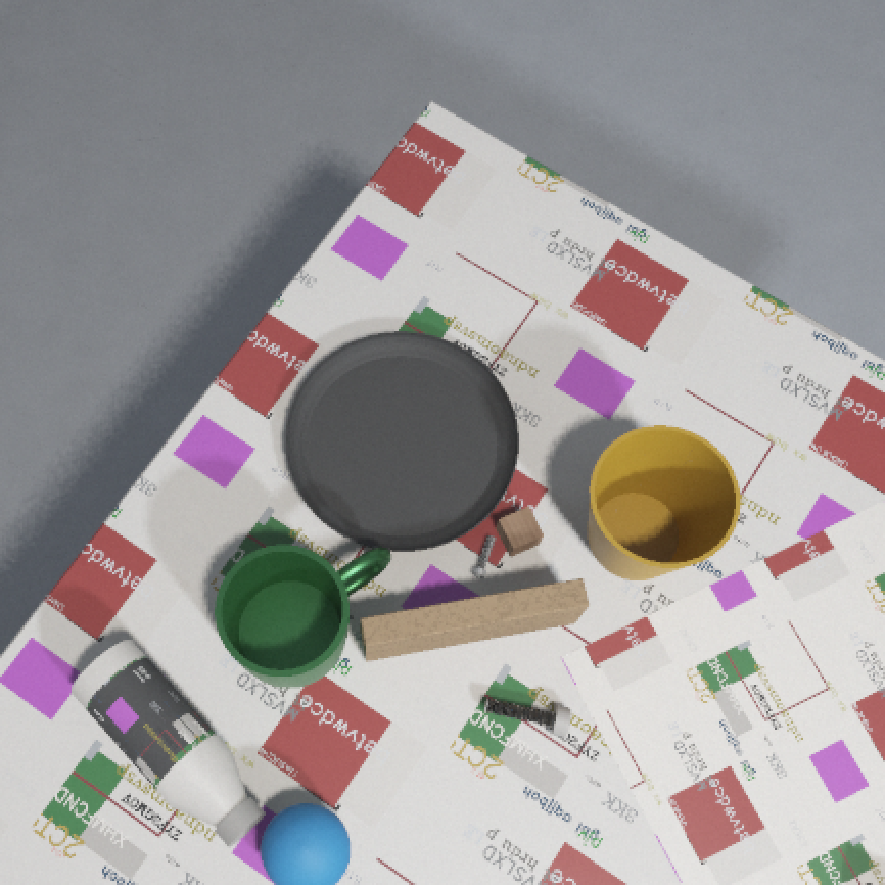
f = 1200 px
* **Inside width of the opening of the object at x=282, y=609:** 7.3 centimetres
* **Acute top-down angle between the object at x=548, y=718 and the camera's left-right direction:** 11°
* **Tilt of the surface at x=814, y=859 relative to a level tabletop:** 0°
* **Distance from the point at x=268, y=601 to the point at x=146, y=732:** 12.3 centimetres
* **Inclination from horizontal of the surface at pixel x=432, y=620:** 1°
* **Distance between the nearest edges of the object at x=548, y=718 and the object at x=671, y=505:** 9.4 centimetres
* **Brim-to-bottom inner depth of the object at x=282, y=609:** 6.6 centimetres
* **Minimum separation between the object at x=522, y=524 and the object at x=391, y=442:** 0.7 centimetres
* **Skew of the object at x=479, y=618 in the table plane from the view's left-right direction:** 12°
